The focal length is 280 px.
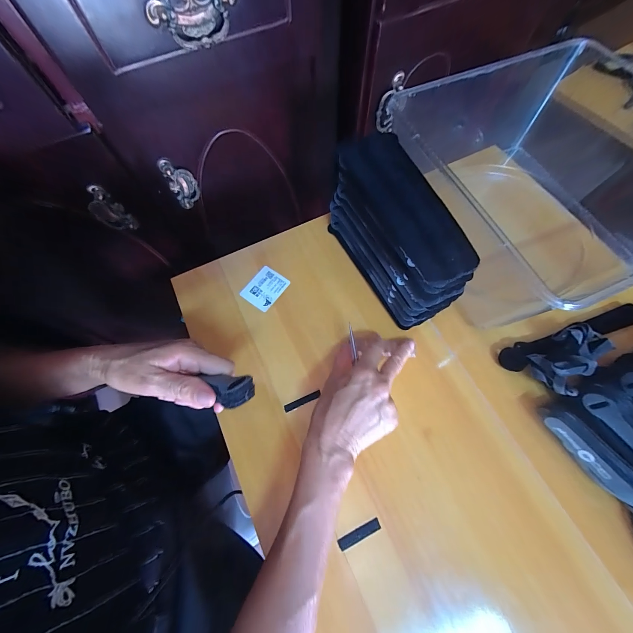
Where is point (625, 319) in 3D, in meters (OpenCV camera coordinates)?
(0.414, 0.004, 0.373)

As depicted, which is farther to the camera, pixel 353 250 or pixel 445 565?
pixel 353 250

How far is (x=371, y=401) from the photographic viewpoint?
0.27m

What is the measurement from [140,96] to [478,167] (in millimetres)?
500

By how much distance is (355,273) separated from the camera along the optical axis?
40.9 centimetres

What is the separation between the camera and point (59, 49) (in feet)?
0.89

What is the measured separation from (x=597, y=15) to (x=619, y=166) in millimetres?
665

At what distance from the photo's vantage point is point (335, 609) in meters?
0.27

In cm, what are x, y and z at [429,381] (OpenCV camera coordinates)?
(14.2, 8.1, 34.7)

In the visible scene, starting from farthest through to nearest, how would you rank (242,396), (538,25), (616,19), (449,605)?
(616,19), (538,25), (449,605), (242,396)

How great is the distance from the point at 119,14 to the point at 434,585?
635 millimetres

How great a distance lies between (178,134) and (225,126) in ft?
0.22

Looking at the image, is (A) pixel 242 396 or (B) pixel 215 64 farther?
(B) pixel 215 64

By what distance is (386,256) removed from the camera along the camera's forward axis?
0.35m

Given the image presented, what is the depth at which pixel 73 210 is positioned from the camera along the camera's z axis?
1.326 feet

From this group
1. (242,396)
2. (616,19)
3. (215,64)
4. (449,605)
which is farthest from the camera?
(616,19)

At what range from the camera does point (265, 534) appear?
28.1 centimetres

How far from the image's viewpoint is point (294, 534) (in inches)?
9.31

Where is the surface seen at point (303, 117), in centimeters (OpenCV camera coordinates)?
(-2.2, -32.5, 45.5)

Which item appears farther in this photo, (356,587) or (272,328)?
(272,328)

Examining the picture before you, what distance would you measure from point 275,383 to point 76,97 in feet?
1.30

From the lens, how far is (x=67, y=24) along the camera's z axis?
0.843 feet

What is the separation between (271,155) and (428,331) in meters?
0.39
